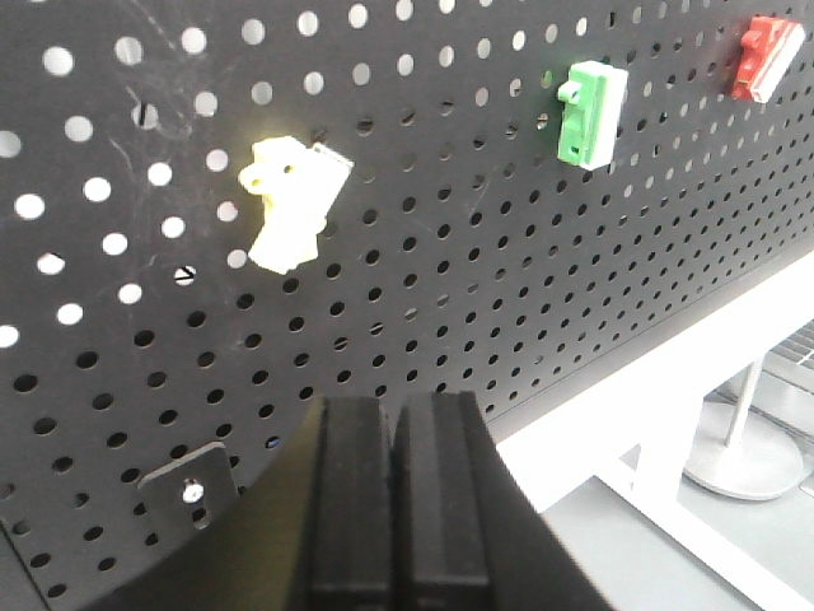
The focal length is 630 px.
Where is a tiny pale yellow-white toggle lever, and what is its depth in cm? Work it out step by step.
Pixel: (298, 178)
Opposite edges: (258, 264), (305, 147)
Size in pixels = √((305 − 258)² + (264 − 147)²) = 126 px
Real size ≈ 3.7 cm
Distance = focal length × real size ÷ size in pixels = 630 × 3.7 ÷ 126 = 18.5 cm
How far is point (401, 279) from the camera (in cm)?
23.7
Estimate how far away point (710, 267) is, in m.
0.39
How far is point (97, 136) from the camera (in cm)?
15.9
